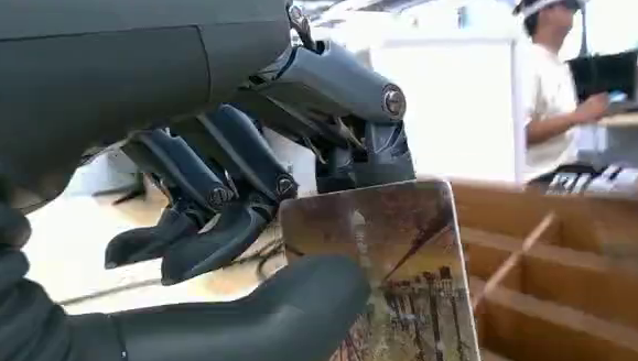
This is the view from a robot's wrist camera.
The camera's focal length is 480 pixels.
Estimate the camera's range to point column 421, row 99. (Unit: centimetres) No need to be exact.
46 cm
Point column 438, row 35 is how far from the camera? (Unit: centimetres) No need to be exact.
46 cm
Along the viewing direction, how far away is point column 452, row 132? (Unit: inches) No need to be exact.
19 in
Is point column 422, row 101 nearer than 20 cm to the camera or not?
no
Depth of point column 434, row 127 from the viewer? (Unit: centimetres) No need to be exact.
47 cm
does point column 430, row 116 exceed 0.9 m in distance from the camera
no
